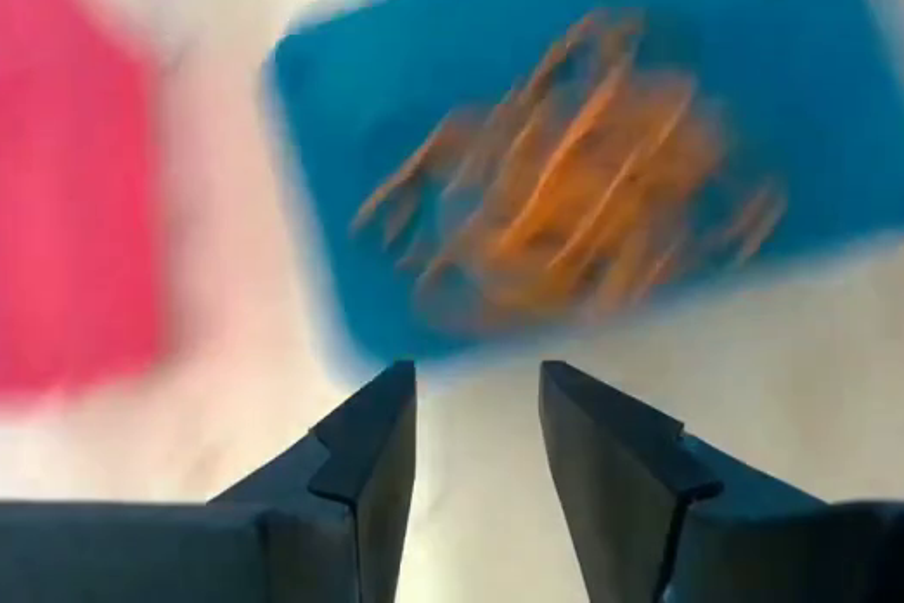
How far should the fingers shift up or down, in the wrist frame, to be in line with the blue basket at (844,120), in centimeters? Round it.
up by 5 centimetres

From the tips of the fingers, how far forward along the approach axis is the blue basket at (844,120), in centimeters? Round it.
approx. 10 centimetres

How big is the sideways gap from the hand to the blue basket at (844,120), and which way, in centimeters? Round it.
right by 13 centimetres

